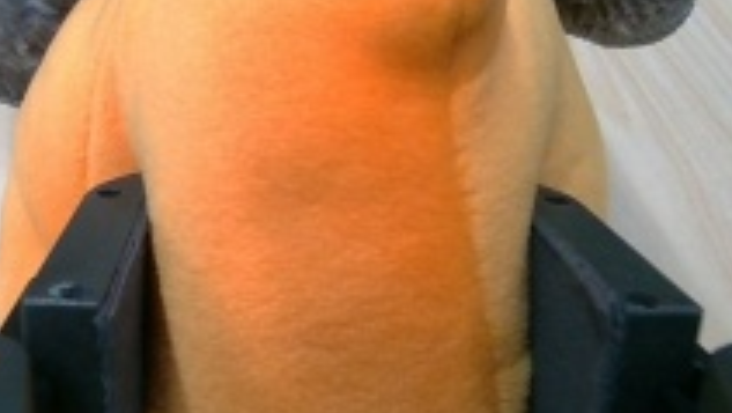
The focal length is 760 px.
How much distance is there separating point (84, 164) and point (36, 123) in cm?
1.5

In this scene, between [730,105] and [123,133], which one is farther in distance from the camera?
[730,105]

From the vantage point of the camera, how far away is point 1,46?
13.6 cm

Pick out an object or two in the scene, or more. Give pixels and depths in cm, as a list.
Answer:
- orange plush toy (313,192): 7.7 cm

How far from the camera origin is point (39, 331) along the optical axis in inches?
2.59

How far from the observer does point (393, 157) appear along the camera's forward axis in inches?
3.08

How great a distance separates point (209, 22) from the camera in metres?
0.078

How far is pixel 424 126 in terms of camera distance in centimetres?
7.9

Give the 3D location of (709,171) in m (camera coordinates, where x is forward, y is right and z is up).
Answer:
(0.248, 0.103, 0.011)

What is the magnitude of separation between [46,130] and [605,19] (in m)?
0.085

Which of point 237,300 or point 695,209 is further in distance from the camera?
point 695,209

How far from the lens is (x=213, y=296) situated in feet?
0.258

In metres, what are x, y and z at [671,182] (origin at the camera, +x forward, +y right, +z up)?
(0.244, 0.090, 0.008)

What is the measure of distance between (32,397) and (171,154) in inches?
1.20

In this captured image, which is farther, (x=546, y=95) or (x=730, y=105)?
(x=730, y=105)

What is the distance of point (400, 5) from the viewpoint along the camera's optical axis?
0.239ft

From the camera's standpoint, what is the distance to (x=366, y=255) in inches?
3.12

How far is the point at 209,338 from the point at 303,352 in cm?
1.0
